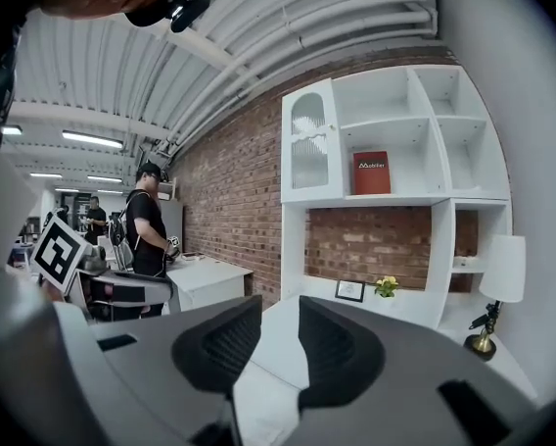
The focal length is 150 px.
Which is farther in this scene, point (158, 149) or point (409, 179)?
point (158, 149)

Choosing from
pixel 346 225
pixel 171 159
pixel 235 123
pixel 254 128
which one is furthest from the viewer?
pixel 171 159

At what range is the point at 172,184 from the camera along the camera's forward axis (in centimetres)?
249.9

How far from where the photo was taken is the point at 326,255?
90.6cm

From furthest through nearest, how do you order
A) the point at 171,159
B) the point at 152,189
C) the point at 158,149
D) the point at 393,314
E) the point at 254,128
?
the point at 171,159 > the point at 158,149 > the point at 254,128 > the point at 152,189 > the point at 393,314

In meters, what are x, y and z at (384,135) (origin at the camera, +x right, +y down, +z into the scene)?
(0.499, -0.414, 0.549)

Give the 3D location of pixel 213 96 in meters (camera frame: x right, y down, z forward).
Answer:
(-0.770, -1.505, 1.376)

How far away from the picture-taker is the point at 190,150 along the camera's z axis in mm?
2327

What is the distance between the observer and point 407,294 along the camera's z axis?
0.551m

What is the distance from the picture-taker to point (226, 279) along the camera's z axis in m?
1.080

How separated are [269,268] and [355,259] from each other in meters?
0.668

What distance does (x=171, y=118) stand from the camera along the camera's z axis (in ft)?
6.374

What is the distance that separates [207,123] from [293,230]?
1.973m

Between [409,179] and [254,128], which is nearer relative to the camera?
[409,179]

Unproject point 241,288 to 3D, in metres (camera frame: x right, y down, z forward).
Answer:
(-0.320, 0.569, 1.205)

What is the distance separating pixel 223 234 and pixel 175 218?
46.10 inches

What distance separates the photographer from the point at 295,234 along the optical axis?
0.823 m

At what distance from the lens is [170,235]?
6.669ft

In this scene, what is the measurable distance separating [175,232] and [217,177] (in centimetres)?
121.3

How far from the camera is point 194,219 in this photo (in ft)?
6.694

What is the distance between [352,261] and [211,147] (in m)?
2.116

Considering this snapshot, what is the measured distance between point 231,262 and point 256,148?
115.6 cm

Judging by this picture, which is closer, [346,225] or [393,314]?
[393,314]
